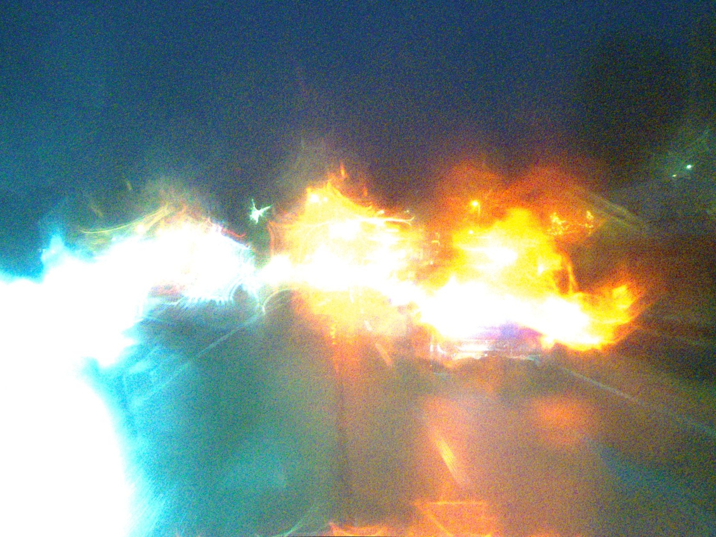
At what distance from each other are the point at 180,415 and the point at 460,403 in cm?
328

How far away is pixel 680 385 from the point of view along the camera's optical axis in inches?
342

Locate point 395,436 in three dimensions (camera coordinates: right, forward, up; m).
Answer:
(0.34, 6.63, -1.46)

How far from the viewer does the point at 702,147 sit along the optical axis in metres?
11.7

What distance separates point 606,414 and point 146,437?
4.71 m

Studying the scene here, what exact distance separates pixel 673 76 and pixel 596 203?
66.8 feet

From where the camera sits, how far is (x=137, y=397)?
8.00 m

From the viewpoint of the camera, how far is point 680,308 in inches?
912

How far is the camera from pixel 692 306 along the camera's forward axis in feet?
74.8

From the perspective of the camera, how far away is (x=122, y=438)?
645 centimetres

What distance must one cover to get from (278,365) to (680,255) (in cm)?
1743

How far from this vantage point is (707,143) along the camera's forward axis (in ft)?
38.4

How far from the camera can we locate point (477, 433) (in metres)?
6.79

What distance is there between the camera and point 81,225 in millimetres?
67094

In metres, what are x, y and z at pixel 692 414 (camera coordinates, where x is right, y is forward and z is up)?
(3.56, 7.82, -1.49)

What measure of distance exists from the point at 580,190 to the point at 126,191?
40.8 metres

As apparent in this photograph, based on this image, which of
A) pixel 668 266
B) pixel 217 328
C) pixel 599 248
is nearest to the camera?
pixel 217 328

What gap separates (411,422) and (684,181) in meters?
7.20

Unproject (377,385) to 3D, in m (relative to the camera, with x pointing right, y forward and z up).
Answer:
(0.24, 9.07, -1.40)

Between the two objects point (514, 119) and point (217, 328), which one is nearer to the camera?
point (217, 328)

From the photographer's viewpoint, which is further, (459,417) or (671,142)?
(671,142)

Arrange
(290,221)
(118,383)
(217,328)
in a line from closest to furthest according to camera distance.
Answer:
(118,383) → (217,328) → (290,221)

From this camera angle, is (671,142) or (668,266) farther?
(668,266)
